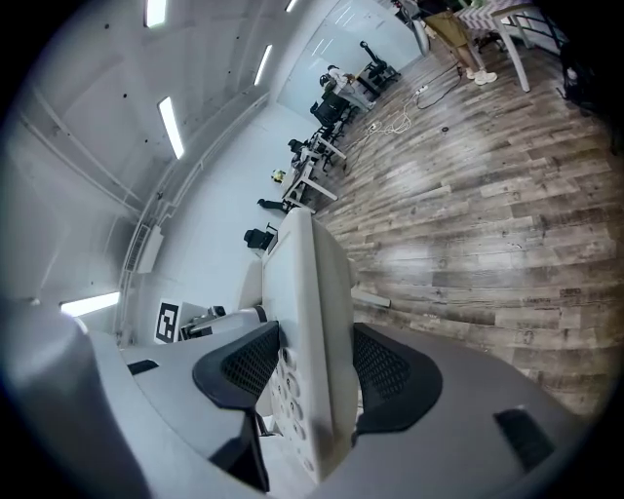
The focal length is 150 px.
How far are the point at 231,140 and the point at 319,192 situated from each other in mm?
3168

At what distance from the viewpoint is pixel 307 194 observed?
4.053 metres

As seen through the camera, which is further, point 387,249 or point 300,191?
point 300,191

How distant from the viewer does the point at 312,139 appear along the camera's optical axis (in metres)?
2.464

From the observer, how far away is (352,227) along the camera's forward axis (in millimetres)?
1753

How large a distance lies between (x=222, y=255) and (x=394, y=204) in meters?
3.476

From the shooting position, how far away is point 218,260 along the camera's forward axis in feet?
10.115

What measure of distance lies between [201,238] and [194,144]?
244.1cm

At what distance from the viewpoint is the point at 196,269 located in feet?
9.274

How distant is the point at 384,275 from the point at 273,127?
5620 millimetres

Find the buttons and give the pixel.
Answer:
(283, 385)

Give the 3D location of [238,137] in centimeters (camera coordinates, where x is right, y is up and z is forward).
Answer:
(-222.9, 339.8, 352.8)

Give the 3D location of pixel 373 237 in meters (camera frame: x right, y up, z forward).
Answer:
(0.608, 0.132, 1.396)

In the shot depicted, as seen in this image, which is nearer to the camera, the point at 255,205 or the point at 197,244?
the point at 197,244

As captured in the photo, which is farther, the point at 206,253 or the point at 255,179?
the point at 255,179

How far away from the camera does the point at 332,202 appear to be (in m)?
2.482

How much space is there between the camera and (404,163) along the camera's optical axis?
4.338 ft

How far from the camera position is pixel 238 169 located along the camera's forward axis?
137.09 inches
